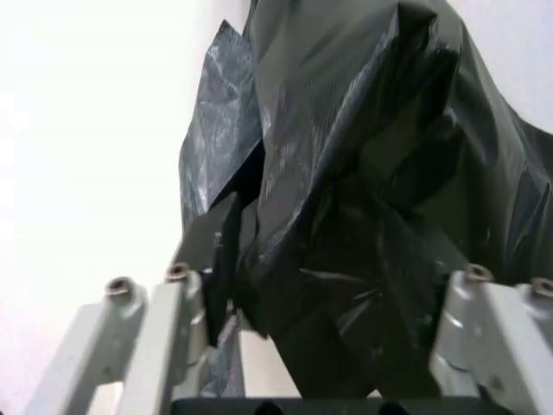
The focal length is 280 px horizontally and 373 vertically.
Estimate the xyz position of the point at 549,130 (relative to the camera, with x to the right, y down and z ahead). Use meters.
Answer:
(0.240, -0.052, 0.241)

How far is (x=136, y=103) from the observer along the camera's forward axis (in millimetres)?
303

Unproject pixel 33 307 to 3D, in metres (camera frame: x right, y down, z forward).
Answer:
(-0.382, 0.116, 0.438)

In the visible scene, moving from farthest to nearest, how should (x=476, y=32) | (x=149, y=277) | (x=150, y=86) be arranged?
(x=149, y=277), (x=150, y=86), (x=476, y=32)

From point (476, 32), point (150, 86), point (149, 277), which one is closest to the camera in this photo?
point (476, 32)

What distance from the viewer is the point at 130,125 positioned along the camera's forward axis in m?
0.313

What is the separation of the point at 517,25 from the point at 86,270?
0.523 meters

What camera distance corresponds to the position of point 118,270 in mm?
383

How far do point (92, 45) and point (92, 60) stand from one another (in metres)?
0.012

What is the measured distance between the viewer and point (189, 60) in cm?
27.9

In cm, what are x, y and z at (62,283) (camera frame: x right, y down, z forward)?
(-31.4, 8.1, 41.0)

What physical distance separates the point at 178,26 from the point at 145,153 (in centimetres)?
11.3

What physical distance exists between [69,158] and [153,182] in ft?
0.369

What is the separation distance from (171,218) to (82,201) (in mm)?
124

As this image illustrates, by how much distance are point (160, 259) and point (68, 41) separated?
209 millimetres

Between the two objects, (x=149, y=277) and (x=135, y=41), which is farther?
(x=149, y=277)

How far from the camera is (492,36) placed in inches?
8.95

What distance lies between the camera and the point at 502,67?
233mm

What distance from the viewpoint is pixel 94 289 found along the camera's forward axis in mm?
402

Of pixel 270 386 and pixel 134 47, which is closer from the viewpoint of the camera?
pixel 134 47

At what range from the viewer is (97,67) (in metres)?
0.298

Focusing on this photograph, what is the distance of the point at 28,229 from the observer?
38.9 centimetres

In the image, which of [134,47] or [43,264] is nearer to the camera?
[134,47]
